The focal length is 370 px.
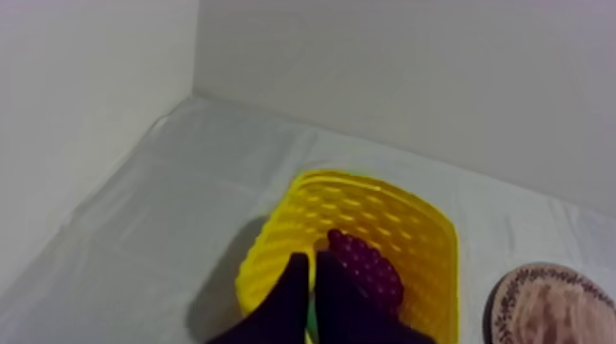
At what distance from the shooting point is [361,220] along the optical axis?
0.435 meters

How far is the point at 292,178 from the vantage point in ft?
1.896

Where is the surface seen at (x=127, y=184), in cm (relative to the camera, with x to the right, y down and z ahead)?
(-27.0, 1.9, 50.5)

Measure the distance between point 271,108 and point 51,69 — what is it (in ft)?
1.522

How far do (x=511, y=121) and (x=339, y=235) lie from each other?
455mm

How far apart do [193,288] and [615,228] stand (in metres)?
0.884

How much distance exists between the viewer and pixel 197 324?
0.349 meters

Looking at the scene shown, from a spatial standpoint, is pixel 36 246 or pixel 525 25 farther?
pixel 525 25

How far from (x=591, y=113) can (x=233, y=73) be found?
74.5 centimetres

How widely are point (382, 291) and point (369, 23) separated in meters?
0.461

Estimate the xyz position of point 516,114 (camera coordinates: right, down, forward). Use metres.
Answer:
(0.404, -0.112, 0.626)

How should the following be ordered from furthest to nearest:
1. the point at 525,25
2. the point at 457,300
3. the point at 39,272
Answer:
the point at 525,25, the point at 39,272, the point at 457,300

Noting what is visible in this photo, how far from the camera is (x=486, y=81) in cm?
61.1

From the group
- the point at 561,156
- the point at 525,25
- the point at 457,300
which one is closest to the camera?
the point at 457,300

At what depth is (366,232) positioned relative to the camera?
0.438 meters

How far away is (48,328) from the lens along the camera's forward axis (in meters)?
0.298

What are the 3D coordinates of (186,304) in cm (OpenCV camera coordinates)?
(-13.1, 14.4, 36.6)

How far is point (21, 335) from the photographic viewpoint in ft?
0.910

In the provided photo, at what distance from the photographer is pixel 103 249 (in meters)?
0.403

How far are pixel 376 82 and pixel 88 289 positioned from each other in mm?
577

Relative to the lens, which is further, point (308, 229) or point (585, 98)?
point (585, 98)

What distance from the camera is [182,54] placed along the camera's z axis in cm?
65.9

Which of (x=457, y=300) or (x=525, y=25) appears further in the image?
(x=525, y=25)
